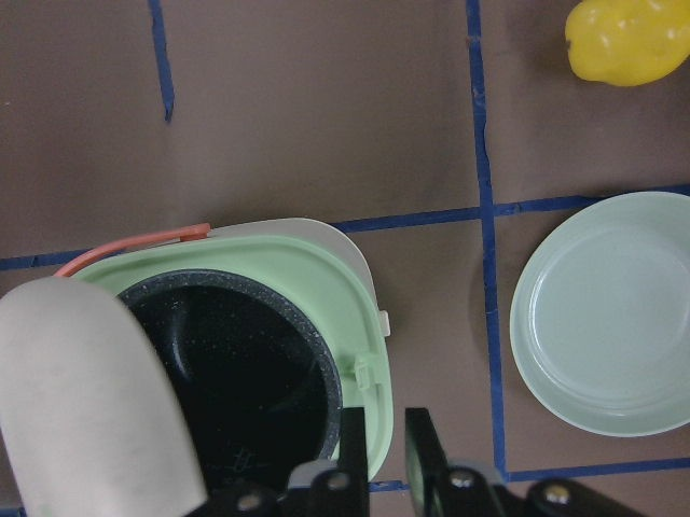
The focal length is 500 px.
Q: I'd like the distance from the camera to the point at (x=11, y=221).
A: Approx. 42.1 cm.
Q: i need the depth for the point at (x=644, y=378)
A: Approx. 41.3 cm.
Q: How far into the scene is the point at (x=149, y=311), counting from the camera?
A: Approx. 30.1 cm.
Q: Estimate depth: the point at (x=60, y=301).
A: Approx. 22.5 cm.
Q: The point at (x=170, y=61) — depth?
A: Approx. 39.3 cm.
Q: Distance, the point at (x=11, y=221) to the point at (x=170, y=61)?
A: Approx. 19.4 cm.
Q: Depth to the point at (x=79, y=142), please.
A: Approx. 40.7 cm.
